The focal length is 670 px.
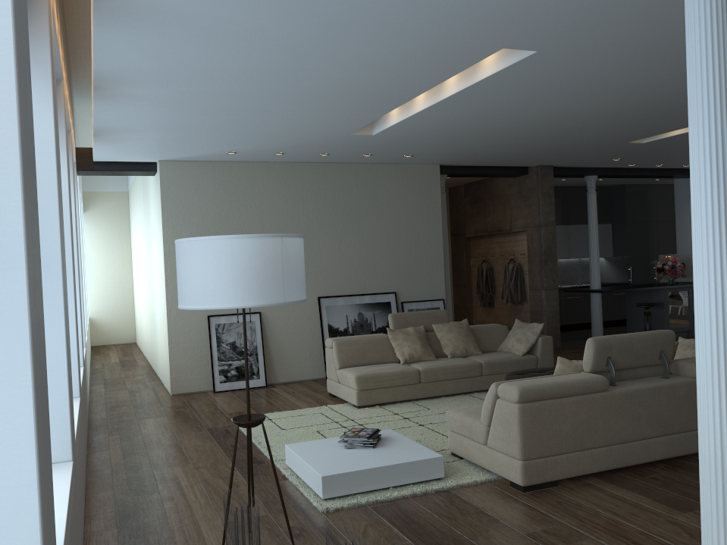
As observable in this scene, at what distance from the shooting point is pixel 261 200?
900 centimetres

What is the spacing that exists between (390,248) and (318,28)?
227 inches

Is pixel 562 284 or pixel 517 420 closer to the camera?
pixel 517 420

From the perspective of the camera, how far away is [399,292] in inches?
384

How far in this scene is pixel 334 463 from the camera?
15.2ft

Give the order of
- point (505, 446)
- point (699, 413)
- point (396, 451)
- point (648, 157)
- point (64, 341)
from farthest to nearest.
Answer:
point (648, 157), point (396, 451), point (505, 446), point (64, 341), point (699, 413)

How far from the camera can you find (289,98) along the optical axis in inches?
227

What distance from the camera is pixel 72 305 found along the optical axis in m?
4.89

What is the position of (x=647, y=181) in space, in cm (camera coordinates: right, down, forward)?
(586, -188, 1395)

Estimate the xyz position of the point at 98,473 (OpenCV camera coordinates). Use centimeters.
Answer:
(-209, 159, 529)

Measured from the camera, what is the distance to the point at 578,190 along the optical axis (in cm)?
1428

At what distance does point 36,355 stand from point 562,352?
33.0 feet

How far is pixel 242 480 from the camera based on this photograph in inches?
195

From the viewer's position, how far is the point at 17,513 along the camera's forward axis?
1478mm

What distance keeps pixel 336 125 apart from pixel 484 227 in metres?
5.89

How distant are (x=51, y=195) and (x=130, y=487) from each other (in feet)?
8.53

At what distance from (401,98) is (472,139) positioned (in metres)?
2.36

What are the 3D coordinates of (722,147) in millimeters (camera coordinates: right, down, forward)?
(1304, -454, 2450)

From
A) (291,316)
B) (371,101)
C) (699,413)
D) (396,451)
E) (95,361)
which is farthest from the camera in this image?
(95,361)

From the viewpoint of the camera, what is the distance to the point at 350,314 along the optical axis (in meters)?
9.39

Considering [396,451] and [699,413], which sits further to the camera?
[396,451]

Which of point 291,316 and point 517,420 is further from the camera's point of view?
point 291,316

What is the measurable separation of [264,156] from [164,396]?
3.31m
